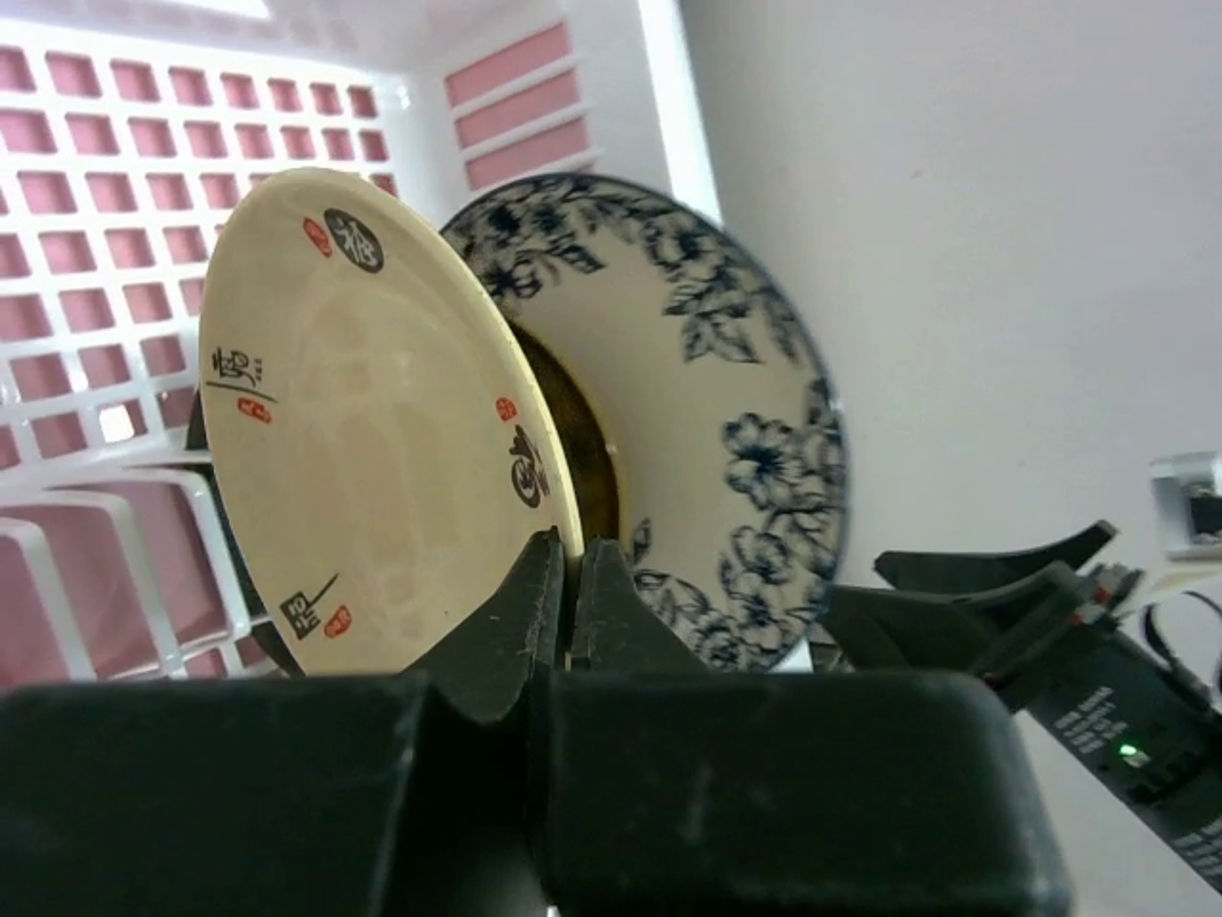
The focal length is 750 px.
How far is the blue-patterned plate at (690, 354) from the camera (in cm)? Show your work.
Real size ~ 18.2 cm
Edges: (565, 175), (812, 623)
Size in pixels = sqrt((812 - 565)**2 + (623 - 175)**2) = 512 px
Depth = focal length * real size / size in pixels = 750 * 18.2 / 512 = 26.7 cm
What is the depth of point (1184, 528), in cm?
29.4
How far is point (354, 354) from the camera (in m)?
0.175
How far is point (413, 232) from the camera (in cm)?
13.8
